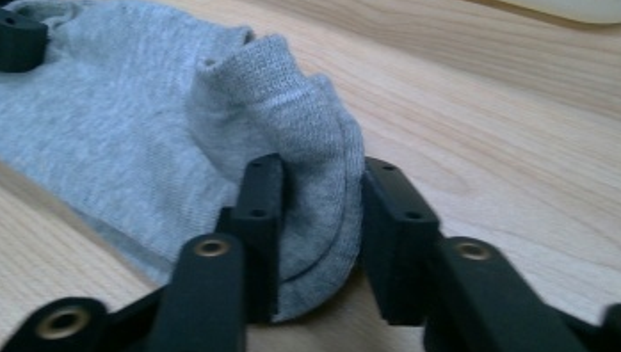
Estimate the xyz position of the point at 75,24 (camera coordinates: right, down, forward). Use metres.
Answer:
(-0.088, -0.057, 0.139)

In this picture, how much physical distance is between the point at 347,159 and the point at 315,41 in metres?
0.077

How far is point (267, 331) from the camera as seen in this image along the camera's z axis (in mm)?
94

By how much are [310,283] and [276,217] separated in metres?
0.025

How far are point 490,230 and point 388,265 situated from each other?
1.96 inches

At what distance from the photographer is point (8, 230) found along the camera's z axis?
0.115 m

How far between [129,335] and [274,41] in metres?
0.069

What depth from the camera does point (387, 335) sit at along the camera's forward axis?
3.80 inches

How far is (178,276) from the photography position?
0.199ft

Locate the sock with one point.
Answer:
(125, 114)

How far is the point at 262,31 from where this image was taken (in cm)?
16.0

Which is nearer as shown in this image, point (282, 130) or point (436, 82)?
point (282, 130)

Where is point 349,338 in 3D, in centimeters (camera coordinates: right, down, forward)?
(1.0, 4.0, 9.6)

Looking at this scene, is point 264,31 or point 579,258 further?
point 264,31

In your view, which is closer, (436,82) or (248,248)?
(248,248)

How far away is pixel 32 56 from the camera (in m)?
0.133

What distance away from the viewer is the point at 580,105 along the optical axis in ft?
0.434

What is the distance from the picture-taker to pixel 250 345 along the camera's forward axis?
0.095 m
